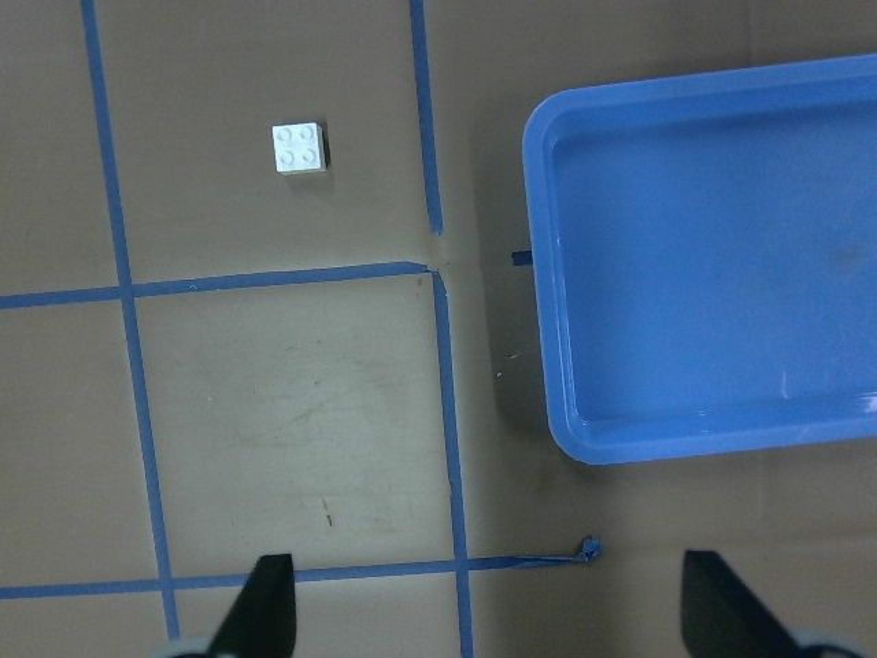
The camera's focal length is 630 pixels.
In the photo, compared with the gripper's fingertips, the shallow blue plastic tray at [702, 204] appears higher.
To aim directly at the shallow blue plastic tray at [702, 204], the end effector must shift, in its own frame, up.
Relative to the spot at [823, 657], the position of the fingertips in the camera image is higher.
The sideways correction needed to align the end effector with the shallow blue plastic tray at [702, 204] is 18.0 centimetres to the right.
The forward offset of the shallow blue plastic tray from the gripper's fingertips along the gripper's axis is 32.1 centimetres.
